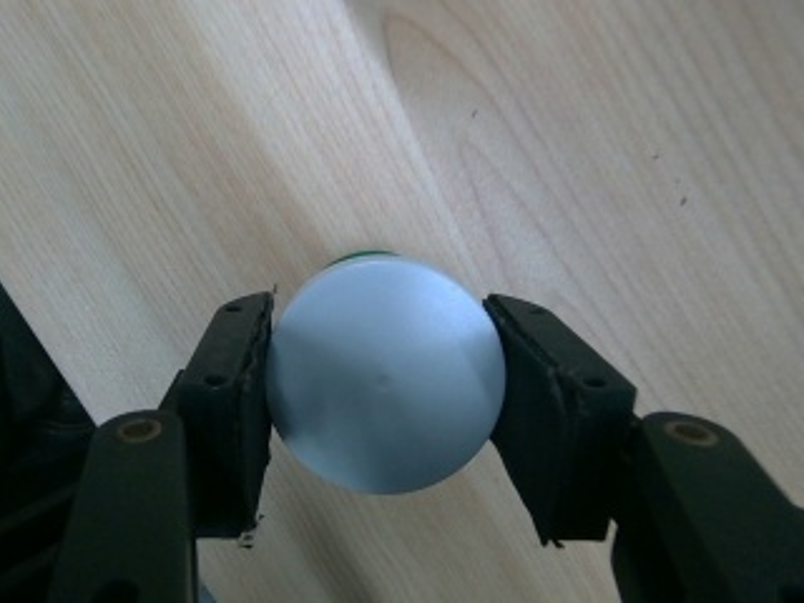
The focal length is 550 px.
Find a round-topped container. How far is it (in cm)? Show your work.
Position in the image: (383, 375)
Opposite edges: (386, 255), (386, 493)
Apparent span = 493 - 255 = 238 px
Real span ~ 3.8 cm
Depth = focal length * real span / apparent span = 550 * 3.8 / 238 = 8.8 cm
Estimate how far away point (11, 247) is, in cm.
15.7
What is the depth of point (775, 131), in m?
0.143
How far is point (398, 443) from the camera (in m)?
0.085
